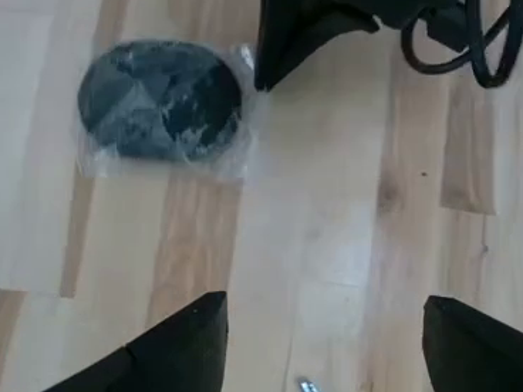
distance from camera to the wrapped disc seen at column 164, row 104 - 27 centimeters
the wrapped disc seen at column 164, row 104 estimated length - 11 centimeters
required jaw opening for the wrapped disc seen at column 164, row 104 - 8 centimeters
